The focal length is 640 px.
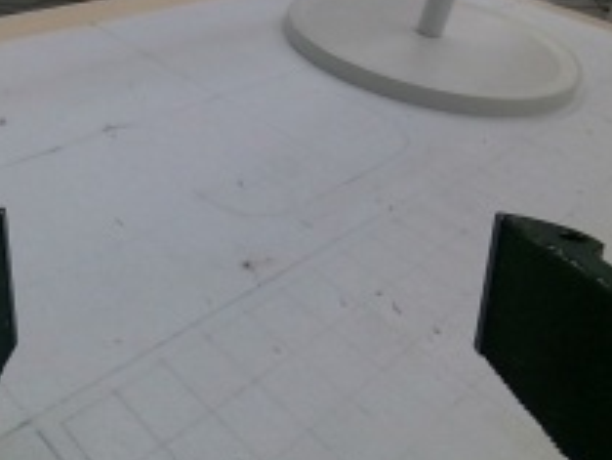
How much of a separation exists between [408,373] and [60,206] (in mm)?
154

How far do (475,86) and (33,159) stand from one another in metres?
0.278

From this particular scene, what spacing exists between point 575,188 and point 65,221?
263 mm

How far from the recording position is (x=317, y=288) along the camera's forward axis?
255 mm

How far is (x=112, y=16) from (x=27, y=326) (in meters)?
0.312

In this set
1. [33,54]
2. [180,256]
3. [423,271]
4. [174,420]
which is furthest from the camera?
[33,54]

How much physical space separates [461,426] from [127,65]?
0.930 feet

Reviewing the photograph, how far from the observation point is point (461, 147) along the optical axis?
37.9 centimetres

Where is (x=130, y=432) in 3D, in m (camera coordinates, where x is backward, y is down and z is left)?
(-0.184, 0.060, 0.052)

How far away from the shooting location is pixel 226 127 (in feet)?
1.133

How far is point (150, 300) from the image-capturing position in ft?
0.750

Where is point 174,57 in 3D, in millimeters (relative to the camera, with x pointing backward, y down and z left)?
(-406, -113, 86)

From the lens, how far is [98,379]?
0.196 m

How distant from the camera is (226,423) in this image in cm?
19.5

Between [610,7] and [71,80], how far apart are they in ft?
11.335

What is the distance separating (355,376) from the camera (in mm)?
224

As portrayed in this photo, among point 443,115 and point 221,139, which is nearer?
point 221,139

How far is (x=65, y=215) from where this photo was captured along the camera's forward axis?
0.256 meters

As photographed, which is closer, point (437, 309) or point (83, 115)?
point (437, 309)

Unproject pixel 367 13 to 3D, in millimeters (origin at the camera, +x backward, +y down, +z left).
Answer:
(-507, -168, -45)

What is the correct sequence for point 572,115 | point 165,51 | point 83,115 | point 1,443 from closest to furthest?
point 1,443 < point 83,115 < point 165,51 < point 572,115

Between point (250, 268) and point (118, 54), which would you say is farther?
point (118, 54)

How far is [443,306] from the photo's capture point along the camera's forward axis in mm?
263
